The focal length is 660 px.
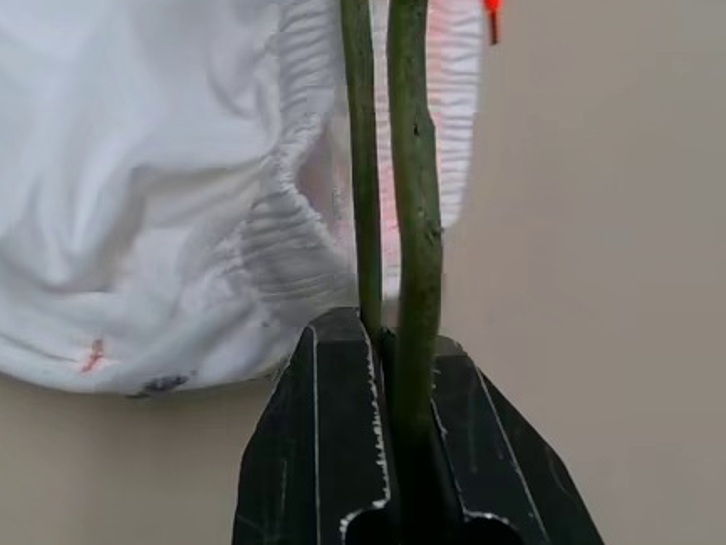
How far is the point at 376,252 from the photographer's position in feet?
0.278

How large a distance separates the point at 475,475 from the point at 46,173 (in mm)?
125

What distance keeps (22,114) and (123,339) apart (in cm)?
6.1

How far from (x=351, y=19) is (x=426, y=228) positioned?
3.8 centimetres

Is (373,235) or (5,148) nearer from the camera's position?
(373,235)

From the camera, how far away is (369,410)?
0.067 meters

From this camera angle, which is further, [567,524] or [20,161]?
[20,161]

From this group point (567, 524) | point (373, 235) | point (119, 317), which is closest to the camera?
point (567, 524)

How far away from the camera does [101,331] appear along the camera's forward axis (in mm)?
139

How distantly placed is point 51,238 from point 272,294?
0.199ft

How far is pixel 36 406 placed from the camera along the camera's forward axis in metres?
0.143

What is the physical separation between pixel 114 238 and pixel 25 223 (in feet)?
0.063

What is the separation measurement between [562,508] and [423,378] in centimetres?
1.8

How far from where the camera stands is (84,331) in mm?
139

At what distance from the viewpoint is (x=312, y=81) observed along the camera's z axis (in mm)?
99

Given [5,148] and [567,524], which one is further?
[5,148]

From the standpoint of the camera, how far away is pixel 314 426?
6.4 centimetres

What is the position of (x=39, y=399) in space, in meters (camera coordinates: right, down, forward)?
(-0.073, 0.029, 0.144)

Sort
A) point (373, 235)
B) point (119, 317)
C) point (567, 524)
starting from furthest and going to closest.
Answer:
point (119, 317) → point (373, 235) → point (567, 524)

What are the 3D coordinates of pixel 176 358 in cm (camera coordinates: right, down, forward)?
(-3.8, 1.7, 13.2)

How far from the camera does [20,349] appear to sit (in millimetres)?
139

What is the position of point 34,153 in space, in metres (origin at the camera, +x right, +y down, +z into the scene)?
(-0.075, -0.027, 0.149)

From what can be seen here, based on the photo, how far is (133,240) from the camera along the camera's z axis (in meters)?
0.147
